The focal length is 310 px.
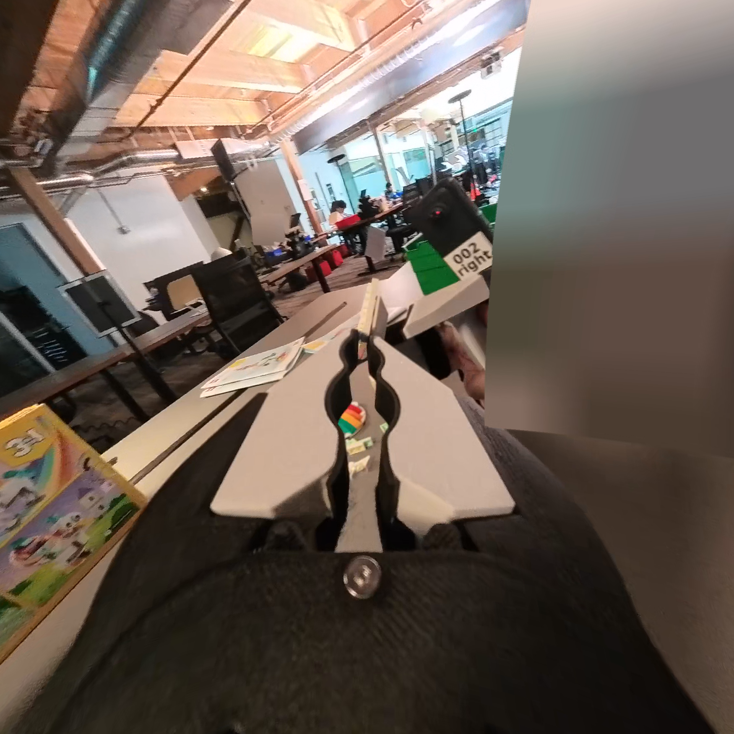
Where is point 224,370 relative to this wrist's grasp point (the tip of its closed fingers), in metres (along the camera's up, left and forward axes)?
(-0.022, 0.289, 0.470)

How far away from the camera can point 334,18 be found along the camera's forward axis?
4.313 m

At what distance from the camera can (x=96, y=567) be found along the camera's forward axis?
28.0 cm

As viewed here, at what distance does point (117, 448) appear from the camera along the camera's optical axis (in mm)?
496

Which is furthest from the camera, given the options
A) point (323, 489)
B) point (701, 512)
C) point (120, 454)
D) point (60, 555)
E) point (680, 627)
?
point (120, 454)

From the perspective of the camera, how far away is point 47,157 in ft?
11.933

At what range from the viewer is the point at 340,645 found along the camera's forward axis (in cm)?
4.3

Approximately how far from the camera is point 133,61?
2564 millimetres

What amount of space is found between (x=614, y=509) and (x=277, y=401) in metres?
0.203

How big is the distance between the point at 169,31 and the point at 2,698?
3.810 meters

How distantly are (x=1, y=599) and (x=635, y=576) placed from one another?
0.420 meters

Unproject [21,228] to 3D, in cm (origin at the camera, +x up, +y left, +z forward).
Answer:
(201.3, 499.7, 446.0)

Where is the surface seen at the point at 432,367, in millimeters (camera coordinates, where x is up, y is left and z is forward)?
(0, -48, 229)

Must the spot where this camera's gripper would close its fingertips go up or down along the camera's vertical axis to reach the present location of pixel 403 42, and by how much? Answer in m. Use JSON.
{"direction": "up", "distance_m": 4.751}

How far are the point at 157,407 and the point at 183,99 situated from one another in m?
5.229

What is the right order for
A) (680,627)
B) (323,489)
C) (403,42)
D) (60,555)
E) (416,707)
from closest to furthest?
(416,707)
(323,489)
(680,627)
(60,555)
(403,42)

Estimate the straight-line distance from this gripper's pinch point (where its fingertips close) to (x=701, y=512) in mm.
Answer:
199

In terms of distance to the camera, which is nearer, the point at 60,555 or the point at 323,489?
the point at 323,489

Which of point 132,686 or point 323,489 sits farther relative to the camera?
point 323,489

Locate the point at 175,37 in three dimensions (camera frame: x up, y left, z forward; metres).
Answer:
(2.659, 1.548, 2.486)

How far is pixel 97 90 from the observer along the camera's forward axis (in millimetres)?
2773

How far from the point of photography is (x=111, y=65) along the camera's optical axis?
254.4 centimetres

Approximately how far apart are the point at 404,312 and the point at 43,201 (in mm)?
5314

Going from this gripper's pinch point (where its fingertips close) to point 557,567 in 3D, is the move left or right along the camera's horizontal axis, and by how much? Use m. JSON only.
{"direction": "right", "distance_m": 0.034}

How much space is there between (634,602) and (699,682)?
28mm

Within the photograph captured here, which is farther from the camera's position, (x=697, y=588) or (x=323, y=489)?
(x=697, y=588)

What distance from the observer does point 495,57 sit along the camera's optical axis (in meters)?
4.903
